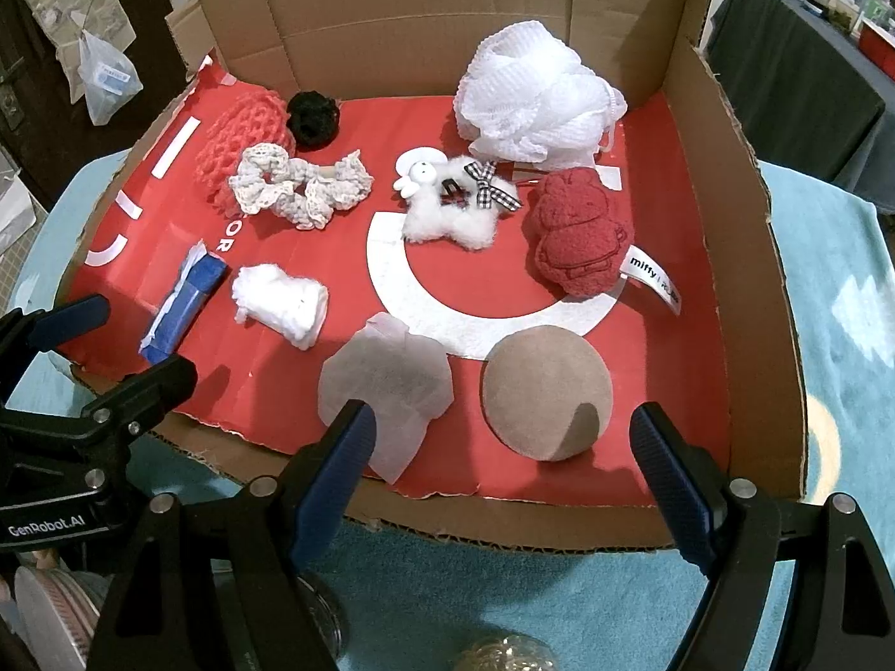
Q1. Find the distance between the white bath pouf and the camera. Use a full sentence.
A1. From the viewpoint of this photo, the white bath pouf is 17.5 centimeters away.

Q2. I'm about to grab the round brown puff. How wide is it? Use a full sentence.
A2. A gripper closing on the round brown puff needs an opening of about 5.3 centimeters.

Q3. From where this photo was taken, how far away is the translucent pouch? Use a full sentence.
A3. The translucent pouch is at a depth of 14.5 centimeters.

